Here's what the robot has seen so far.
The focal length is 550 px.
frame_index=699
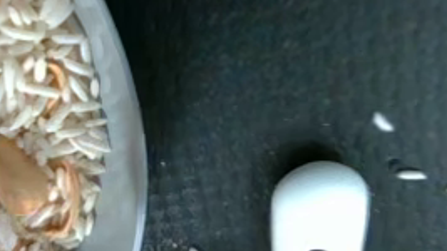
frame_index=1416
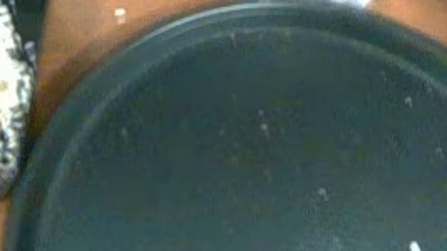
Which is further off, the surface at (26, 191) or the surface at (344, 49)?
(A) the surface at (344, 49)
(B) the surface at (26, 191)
A
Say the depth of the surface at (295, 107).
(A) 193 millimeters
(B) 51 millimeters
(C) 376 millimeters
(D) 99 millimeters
C
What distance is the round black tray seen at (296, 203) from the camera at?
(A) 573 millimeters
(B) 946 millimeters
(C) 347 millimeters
C
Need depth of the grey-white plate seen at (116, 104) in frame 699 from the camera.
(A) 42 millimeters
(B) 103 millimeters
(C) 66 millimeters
B
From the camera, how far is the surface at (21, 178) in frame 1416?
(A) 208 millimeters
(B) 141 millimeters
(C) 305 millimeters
C
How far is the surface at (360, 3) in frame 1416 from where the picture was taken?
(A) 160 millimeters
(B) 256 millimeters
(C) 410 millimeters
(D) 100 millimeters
C
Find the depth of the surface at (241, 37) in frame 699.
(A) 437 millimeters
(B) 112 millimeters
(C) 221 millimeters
B
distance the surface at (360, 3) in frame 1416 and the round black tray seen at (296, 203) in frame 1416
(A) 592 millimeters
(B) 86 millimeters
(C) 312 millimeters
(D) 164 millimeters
D
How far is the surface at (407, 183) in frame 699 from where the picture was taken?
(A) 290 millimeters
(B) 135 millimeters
B
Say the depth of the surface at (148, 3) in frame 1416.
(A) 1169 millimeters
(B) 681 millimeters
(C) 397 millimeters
C
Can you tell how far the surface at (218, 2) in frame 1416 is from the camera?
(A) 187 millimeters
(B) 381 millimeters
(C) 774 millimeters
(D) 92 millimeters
B
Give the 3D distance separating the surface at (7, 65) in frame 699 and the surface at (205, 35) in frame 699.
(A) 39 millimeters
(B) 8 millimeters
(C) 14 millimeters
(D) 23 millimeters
A
